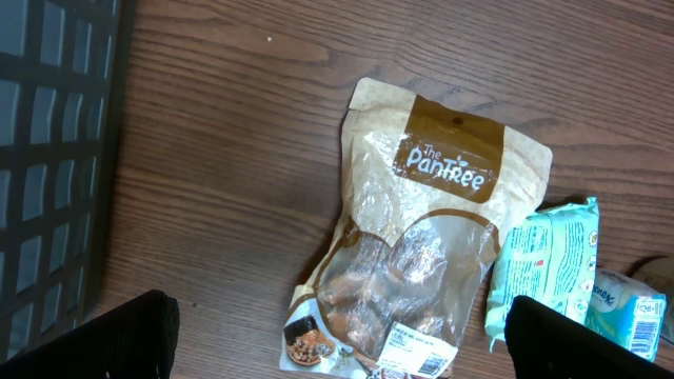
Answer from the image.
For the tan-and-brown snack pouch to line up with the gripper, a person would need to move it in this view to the left.
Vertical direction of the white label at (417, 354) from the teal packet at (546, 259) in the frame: down
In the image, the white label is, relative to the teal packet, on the left.
